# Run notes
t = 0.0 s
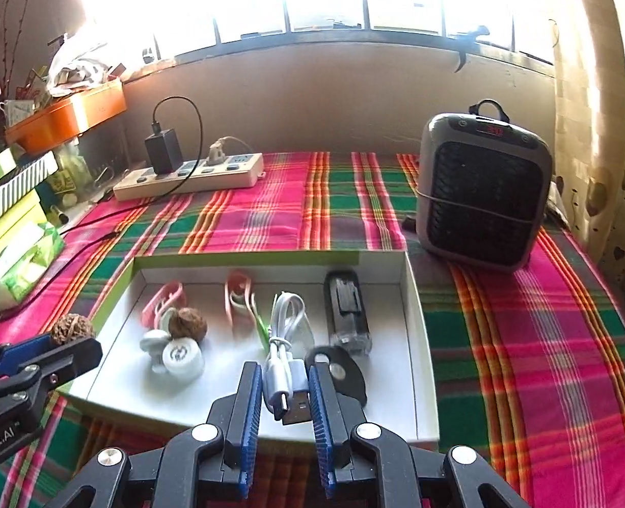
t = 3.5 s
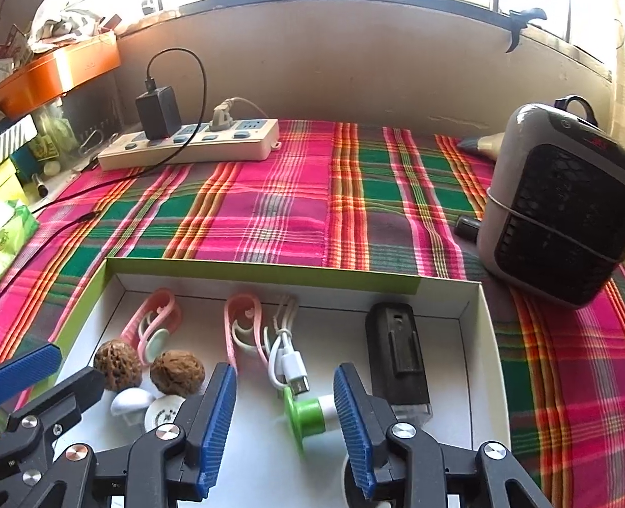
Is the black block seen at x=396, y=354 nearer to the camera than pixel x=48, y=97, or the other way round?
the black block seen at x=396, y=354
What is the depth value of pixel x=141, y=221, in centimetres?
around 27cm
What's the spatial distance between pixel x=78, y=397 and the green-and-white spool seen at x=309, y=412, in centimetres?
around 10cm
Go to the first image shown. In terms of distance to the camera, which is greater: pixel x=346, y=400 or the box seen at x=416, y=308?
the box seen at x=416, y=308
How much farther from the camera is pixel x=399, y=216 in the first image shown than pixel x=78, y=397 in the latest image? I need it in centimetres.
25cm
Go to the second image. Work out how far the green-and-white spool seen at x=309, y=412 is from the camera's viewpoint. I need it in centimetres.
around 12cm
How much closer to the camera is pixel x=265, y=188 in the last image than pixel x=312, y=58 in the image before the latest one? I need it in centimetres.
19cm
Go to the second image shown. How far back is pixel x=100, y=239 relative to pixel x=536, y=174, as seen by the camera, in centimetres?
around 10cm
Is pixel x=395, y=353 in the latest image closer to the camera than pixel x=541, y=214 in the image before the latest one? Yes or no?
yes
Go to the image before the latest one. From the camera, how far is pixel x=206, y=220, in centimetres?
around 36cm
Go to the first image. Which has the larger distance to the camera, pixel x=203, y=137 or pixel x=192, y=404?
pixel x=203, y=137
